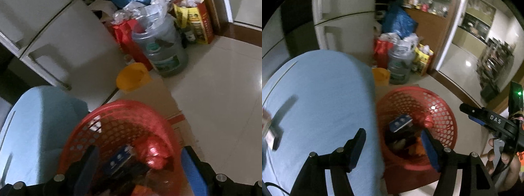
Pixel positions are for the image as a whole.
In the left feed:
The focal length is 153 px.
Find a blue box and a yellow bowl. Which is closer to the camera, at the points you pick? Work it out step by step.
Blue box: pixel (118, 160), depth: about 30.8 cm
Yellow bowl: pixel (132, 78), depth: about 89.1 cm
Compare the depths: 30.8 < 89.1
Closer: blue box
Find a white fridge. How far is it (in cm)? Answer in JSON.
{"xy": [37, 32], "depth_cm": 63.5}
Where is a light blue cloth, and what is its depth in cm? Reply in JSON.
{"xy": [37, 118], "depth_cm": 32.0}
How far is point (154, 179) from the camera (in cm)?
25.6
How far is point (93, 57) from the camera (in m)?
0.93
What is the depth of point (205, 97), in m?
0.80
